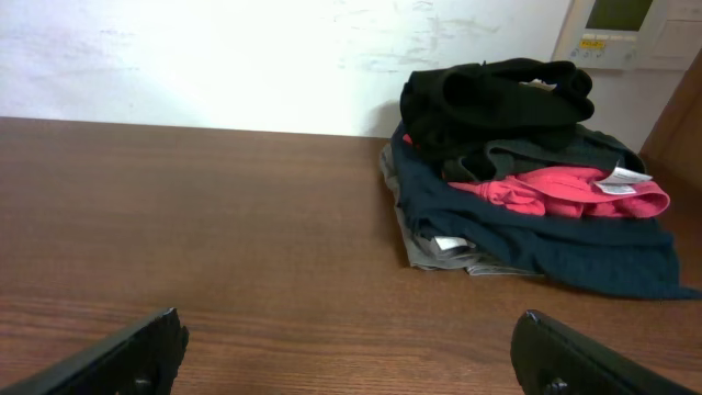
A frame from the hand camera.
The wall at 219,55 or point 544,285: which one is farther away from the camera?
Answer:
The wall at 219,55 is further.
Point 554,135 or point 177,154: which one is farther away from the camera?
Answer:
Point 177,154 is further.
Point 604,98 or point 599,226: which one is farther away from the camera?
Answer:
Point 604,98 is further.
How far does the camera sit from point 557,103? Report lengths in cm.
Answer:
34.3 centimeters, roughly.
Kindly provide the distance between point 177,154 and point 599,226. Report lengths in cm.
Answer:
It comes to 54.0 centimeters.
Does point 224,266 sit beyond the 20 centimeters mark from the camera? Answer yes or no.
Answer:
Yes
